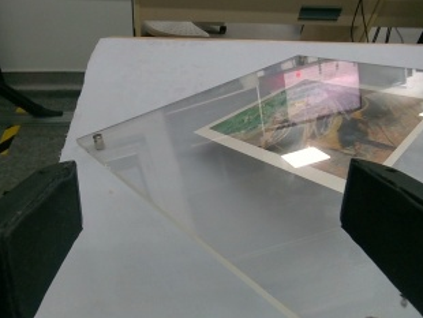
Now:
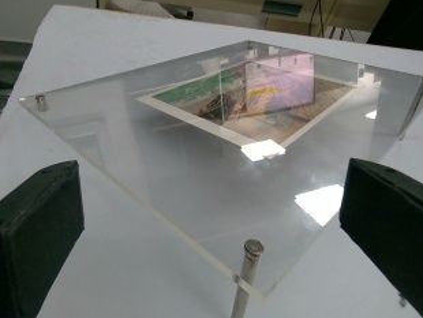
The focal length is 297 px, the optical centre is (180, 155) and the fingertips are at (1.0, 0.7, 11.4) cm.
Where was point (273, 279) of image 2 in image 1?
out of view
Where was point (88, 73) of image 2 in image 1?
[139, 105]
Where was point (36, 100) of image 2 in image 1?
[93, 139]
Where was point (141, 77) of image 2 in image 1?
[193, 105]
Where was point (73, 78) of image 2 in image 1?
[125, 112]
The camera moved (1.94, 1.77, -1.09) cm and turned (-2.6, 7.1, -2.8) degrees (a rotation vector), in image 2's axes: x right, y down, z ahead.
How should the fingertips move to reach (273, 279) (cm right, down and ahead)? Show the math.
Match in image 1: out of view, so can't triangulate
Estimated depth ≈ 12.4 cm
Right of the camera = (x − centre x) × depth / focal length = (273 − 180) × 12.4 / 297 = 3.9 cm
Down from the camera = (y − centre y) × depth / focal length = (279 − 155) × 12.4 / 297 = 5.2 cm
Offset = (right, down, depth) − fingertips = (3.9, 5.2, 12.4) − (1.0, 0.7, 11.4) = (2.9, 4.5, 1.0) cm
Would the fingertips close on that exact spot? no
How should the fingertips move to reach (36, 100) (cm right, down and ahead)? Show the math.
Match in image 1: (93, 139)
Lens distortion: small
Corrected for the turn = (93, 139) rotated by (2.6, -7.1, 2.8) degrees = (52, 119)
Shift in y = 119 − 100 = 19 px
Pixels from centre = 119 − 155 = -36 px
Depth = (focal length × move down − pixels from centre × move ahead) / shift = (297 × 1.77 − (-36) × (-1.09)) / 19 = (525.69 − 39.24) / 19 = 486.45 / 19 = 25.6 cm
Right of the camera = (x − centre x) × depth / focal length = (36 − 180) × 25.6 / 297 = -12.4 cm
Down from the camera = (y − centre y) × depth / focal length = (100 − 155) × 25.6 / 297 = -4.7 cm
Offset = (right, down, depth) − fingertips = (-12.4, -4.7, 25.6) − (1.0, 0.7, 11.4) = (-13.4, -5.4, 14.2) cm
Would the fingertips close on that exact spot? no
